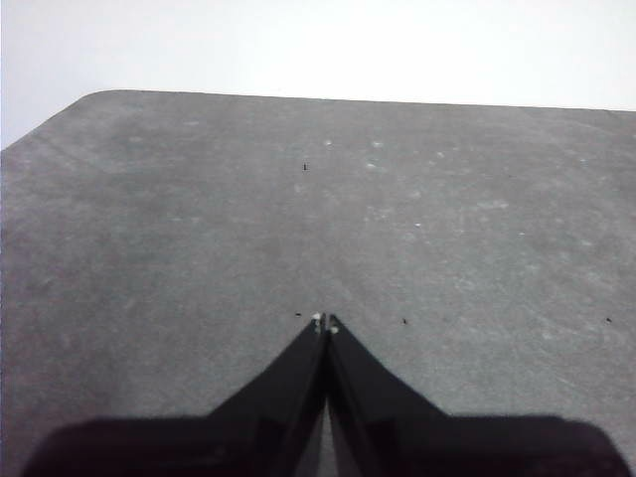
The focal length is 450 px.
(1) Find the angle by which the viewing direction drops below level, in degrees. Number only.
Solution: 33
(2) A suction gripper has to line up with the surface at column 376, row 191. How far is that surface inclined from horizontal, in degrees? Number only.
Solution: 0
